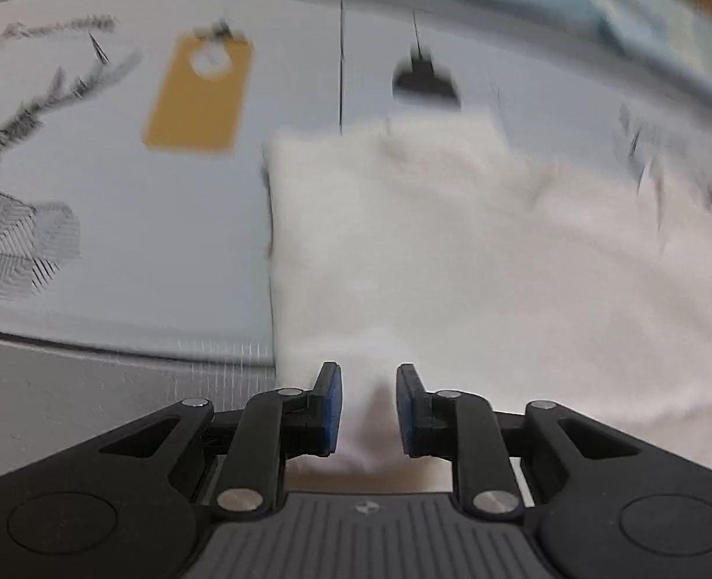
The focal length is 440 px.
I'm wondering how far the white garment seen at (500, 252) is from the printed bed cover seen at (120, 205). 23.0 cm.
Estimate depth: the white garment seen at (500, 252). 25.8 cm.
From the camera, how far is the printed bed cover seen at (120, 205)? 22.4 cm.
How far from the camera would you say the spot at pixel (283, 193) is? 24.0 cm.
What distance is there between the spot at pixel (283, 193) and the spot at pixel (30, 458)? 20.4 cm.
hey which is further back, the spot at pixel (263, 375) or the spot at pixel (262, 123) The spot at pixel (262, 123).
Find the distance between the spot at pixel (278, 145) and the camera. 25.1 cm.
